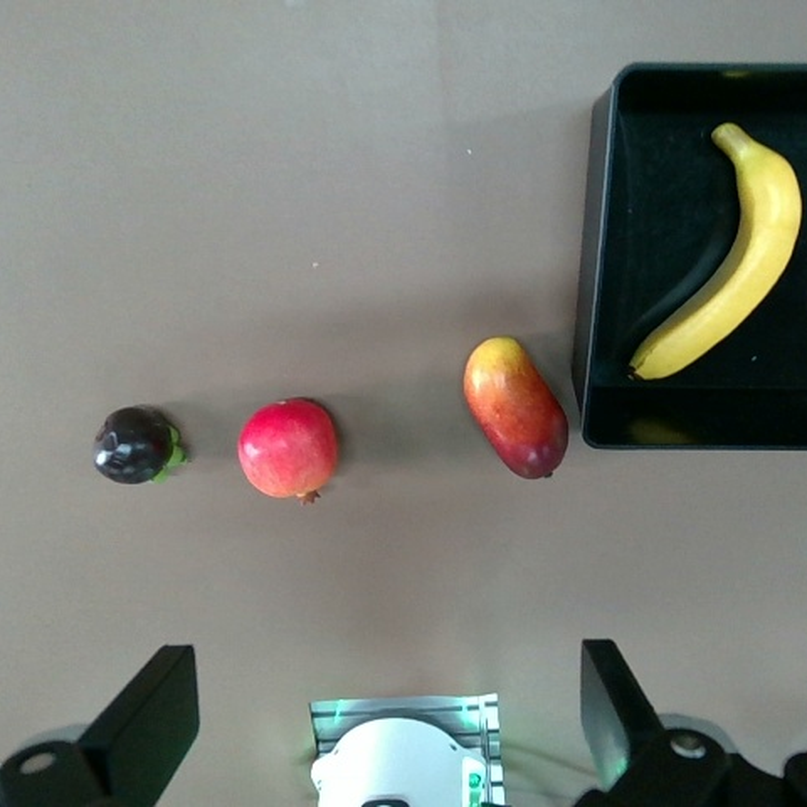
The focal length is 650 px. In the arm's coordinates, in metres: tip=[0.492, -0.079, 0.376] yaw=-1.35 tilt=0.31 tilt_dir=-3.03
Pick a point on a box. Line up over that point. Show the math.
Box: pixel (596, 253)
Spot straight below the gripper: (436, 305)
Gap right in the image ≈ 0.104 m
Gap up in the image ≈ 0.053 m
Image right, in the arm's axes = (cos(yaw), sin(yaw)) = (cos(-1.35), sin(-1.35)) = (0.219, -0.976)
Image up, in the arm's axes = (-sin(yaw), cos(yaw)) = (0.976, 0.219)
Move = gap right × image right + gap up × image up = 0.104 × (0.219, -0.976) + 0.053 × (0.976, 0.219) = (0.075, -0.090) m
Target = tip + move = (0.492, -0.079) + (0.075, -0.090) = (0.567, -0.169) m
Length of the move = √(0.075² + (-0.090)²) = 0.117 m
Already lined up (within 0.02 m)? 0.117 ≥ 0.02, so no
